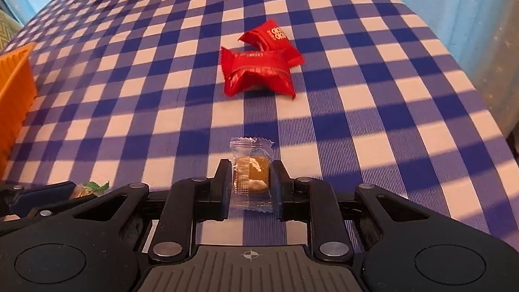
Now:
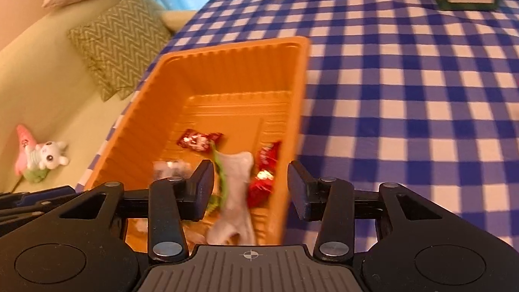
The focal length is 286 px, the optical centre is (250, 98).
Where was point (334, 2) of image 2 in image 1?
[109, 2]
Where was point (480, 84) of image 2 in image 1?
[194, 51]
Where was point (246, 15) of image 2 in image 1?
[44, 28]
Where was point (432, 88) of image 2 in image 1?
[137, 66]
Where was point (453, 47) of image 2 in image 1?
[184, 20]
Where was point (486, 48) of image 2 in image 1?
[224, 13]
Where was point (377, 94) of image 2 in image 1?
[88, 82]
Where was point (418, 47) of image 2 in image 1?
[148, 28]
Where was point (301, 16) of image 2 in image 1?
[77, 22]
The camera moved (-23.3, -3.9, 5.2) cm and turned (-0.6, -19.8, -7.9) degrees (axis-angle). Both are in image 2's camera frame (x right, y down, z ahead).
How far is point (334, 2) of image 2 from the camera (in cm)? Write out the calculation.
Same point in image 1: (109, 2)
Lens distortion: too large to triangulate
Depth ≈ 51.2 cm
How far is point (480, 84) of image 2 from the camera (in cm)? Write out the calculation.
Same point in image 1: (194, 51)
Lens distortion: too large to triangulate
Depth ≈ 27.0 cm
